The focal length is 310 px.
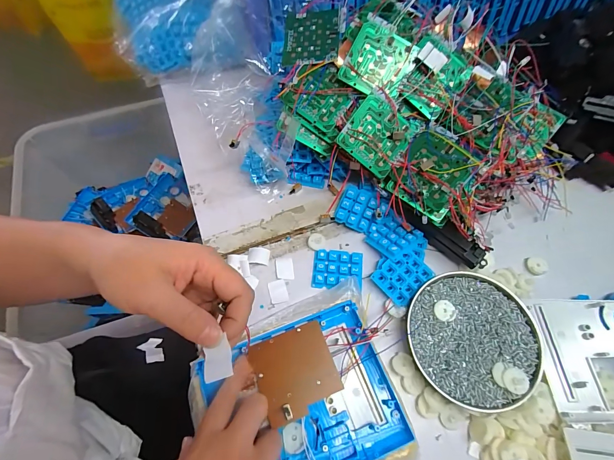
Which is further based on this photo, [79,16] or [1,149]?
[1,149]

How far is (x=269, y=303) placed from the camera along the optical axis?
0.36 meters

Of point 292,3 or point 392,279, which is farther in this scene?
point 292,3

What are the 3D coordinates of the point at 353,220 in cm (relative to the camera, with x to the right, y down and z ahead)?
(5.8, -1.2, 39.0)

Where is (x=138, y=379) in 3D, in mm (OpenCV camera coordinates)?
(-208, 184, 383)

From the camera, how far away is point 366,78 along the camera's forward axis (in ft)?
1.17

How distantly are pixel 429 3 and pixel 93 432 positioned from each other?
2.222ft

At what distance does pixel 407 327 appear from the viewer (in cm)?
34.2

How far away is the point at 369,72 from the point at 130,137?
0.84m

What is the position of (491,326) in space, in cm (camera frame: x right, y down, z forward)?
(20.0, 10.5, 33.8)

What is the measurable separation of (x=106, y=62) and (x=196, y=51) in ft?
4.18

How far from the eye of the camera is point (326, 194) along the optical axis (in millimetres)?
411

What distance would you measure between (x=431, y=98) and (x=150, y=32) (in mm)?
422

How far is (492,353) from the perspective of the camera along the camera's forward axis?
325mm

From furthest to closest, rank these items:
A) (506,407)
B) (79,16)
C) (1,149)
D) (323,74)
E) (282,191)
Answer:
(1,149)
(79,16)
(282,191)
(323,74)
(506,407)

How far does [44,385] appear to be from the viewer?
0.24 metres

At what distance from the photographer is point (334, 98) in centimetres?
36.6

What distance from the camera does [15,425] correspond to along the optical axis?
7.87 inches

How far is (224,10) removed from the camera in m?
0.40

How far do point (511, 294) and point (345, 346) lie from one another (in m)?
0.20

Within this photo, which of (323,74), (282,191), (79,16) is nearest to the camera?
(323,74)

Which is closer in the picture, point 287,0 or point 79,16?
point 287,0

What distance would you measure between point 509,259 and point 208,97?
1.481ft
